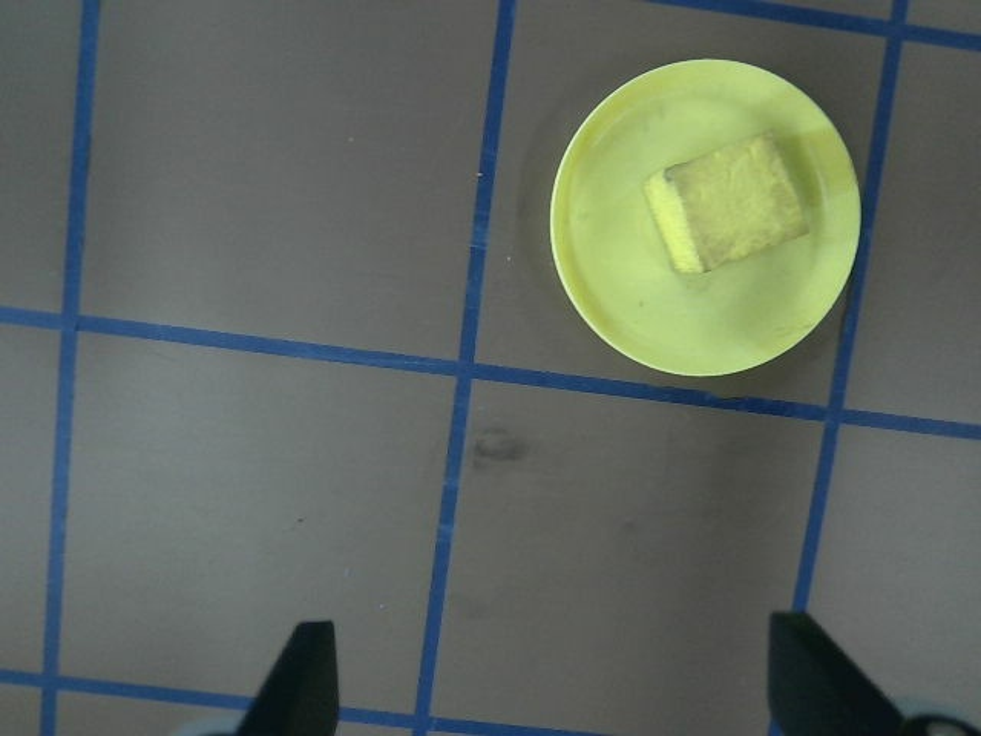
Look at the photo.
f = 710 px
Input: Would you advise leaving a bigger empty area for the yellow block seen at x=724, y=206 than for the yellow plate seen at x=730, y=318 on a desk?
Output: No.
Input: Which one would leave less free room on a small plate if set down on it, the yellow plate seen at x=730, y=318 or the yellow block seen at x=724, y=206?
Output: The yellow plate.
